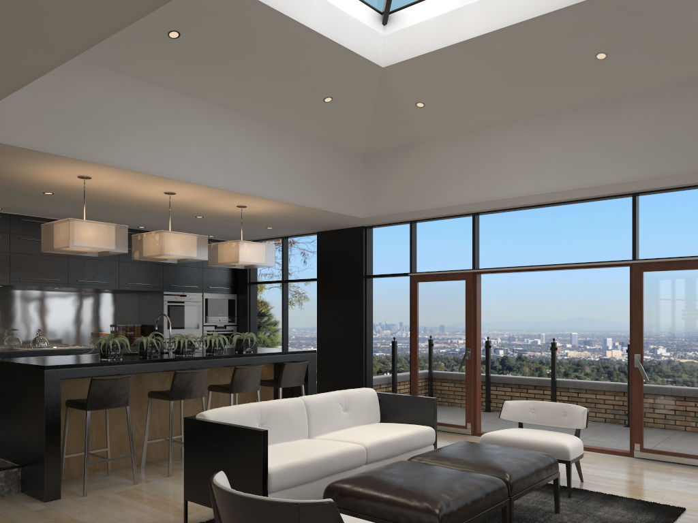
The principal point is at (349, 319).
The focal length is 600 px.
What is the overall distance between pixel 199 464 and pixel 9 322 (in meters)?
5.37

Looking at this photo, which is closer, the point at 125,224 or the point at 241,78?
the point at 241,78

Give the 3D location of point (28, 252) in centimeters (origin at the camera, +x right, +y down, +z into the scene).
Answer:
(-402, -83, 755)

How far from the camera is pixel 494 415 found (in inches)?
353

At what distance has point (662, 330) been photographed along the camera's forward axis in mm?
6011

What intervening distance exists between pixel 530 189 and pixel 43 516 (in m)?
5.36

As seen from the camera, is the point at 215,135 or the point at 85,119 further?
the point at 215,135

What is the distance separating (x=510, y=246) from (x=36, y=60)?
5.40m

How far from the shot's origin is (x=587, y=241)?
6554 millimetres

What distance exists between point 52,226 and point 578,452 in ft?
16.1

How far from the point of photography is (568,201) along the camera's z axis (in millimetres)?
6640

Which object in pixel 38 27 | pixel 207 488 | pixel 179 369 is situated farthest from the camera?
pixel 179 369

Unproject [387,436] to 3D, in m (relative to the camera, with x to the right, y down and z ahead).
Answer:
(0.30, 0.92, 4.70)

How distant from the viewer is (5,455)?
17.0ft

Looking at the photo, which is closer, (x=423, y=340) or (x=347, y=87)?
(x=347, y=87)

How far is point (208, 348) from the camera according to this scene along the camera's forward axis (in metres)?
6.28

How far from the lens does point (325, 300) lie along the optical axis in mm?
8872

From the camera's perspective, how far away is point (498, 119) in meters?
6.47

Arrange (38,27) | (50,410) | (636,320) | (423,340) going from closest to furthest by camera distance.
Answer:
(38,27) < (50,410) < (636,320) < (423,340)

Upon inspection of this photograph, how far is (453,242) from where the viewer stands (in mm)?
7614

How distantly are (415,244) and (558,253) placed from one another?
76.1 inches

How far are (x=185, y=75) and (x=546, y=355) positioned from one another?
609 cm

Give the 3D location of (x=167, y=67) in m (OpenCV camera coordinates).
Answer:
(-1.59, -2.20, 5.25)
